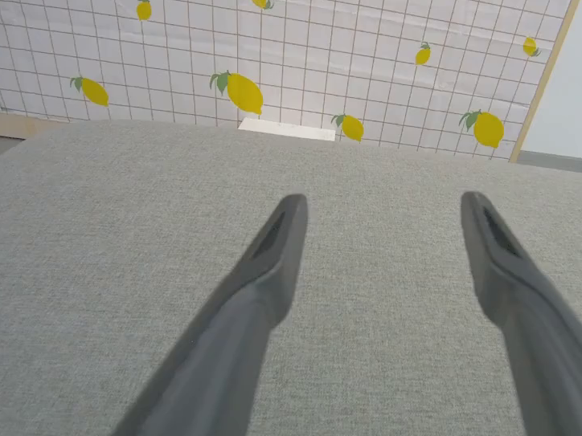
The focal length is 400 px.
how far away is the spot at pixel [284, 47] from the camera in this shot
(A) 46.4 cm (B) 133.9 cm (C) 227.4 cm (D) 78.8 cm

(D) 78.8 cm

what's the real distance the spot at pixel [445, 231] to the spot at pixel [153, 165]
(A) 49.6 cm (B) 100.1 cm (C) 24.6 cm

(C) 24.6 cm

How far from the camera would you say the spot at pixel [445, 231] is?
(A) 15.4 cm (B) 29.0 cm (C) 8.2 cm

(B) 29.0 cm

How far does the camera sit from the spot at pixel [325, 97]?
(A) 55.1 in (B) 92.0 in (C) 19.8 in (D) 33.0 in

(D) 33.0 in

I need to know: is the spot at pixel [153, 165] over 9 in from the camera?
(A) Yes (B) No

(A) Yes

